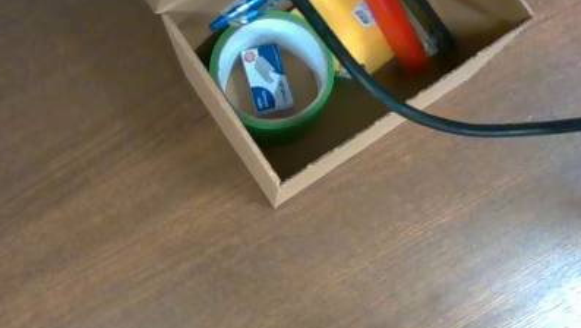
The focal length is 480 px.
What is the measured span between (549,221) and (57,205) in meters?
0.393

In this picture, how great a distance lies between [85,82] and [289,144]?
0.583ft

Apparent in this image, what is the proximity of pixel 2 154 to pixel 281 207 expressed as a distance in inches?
9.22

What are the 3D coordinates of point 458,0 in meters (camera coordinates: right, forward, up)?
(0.119, 0.357, 0.116)

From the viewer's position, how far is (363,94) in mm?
395

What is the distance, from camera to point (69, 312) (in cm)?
35.4

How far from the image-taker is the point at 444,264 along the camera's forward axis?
1.231ft

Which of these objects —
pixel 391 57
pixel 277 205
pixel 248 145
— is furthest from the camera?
pixel 391 57

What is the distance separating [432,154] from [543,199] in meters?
0.095

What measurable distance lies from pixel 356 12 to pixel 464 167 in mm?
151

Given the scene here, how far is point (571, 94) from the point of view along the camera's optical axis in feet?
1.339

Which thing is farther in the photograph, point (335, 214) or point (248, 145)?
point (335, 214)

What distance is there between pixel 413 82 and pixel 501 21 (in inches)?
3.19

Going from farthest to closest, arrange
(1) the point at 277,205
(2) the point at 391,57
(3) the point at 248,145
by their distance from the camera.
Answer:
1. (2) the point at 391,57
2. (1) the point at 277,205
3. (3) the point at 248,145

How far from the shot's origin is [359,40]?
39.1 cm

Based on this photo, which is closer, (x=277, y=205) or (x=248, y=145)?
(x=248, y=145)

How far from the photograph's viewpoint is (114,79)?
1.293 ft

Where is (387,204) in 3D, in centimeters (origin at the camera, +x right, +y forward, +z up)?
(7.6, 38.3, -3.3)

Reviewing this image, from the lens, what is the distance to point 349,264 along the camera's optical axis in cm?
37.2

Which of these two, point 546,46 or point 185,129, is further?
point 546,46

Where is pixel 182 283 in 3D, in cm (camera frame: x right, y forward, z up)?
(-8.5, 36.3, -9.4)

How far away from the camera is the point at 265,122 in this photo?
339 mm

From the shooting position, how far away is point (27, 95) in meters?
0.388
